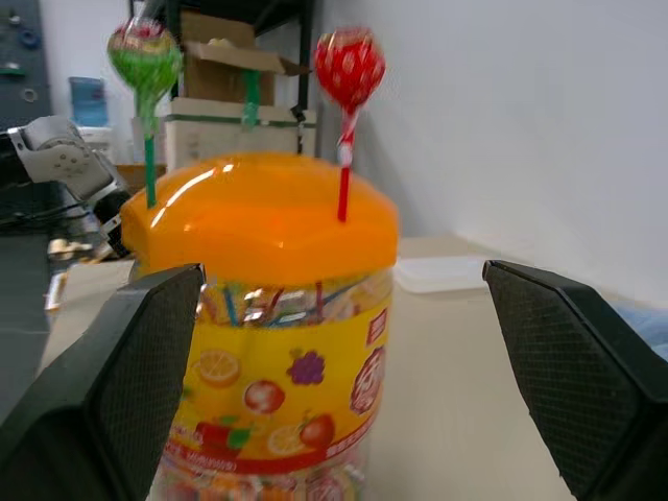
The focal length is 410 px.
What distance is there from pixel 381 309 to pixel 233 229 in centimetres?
8.2

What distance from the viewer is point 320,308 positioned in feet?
0.577

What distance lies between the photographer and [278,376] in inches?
6.91

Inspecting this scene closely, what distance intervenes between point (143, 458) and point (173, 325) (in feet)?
0.081

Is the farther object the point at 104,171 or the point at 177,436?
the point at 104,171

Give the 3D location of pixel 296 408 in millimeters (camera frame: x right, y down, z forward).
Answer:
(-14, 72, 183)

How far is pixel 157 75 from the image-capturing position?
6.34 inches

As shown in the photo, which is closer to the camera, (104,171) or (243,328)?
(243,328)

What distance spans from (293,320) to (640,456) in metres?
0.129

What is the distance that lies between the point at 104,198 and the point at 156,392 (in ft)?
1.558

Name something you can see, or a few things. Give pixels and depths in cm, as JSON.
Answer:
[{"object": "jar", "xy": [271, 314], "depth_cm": 16.9}]

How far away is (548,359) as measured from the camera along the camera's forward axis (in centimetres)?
7.5

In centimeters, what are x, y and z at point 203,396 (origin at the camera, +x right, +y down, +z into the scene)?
(-5.4, 6.4, 17.8)

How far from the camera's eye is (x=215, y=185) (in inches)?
7.02

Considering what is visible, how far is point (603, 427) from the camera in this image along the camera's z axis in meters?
0.061

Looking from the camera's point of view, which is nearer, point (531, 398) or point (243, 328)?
point (531, 398)

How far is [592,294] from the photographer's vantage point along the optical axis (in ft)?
0.240

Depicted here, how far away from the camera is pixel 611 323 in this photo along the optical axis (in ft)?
0.218
